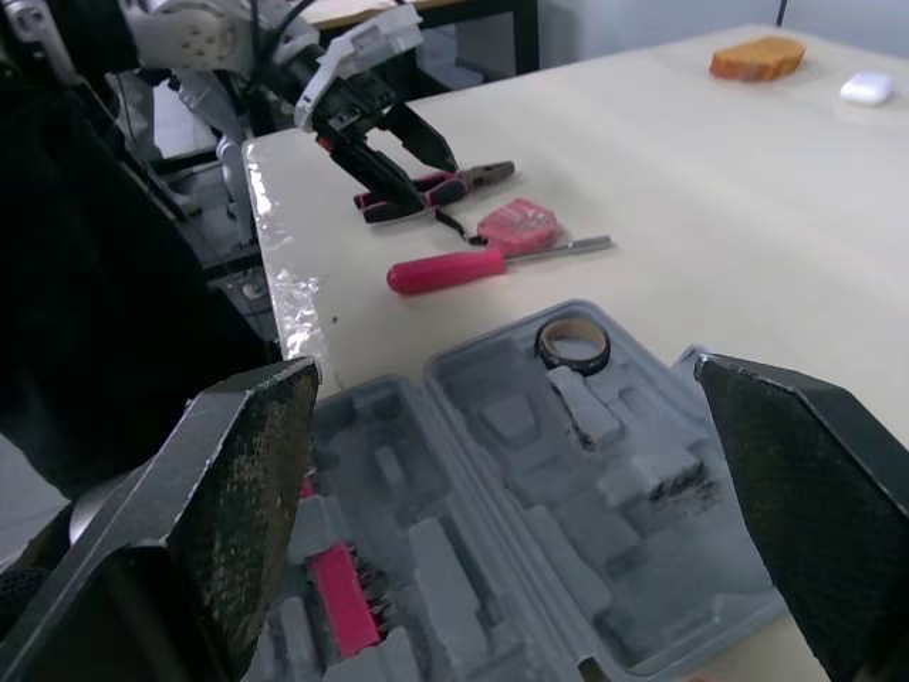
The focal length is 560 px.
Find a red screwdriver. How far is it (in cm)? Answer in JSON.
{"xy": [446, 270], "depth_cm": 40.8}
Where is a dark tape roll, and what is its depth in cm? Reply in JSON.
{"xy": [573, 327], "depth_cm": 34.5}
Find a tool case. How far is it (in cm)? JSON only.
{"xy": [534, 553], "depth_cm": 23.4}
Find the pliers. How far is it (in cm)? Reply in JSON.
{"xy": [441, 188], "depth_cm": 49.6}
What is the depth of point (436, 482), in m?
0.274
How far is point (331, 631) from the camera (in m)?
0.221
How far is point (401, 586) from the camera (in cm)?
23.8
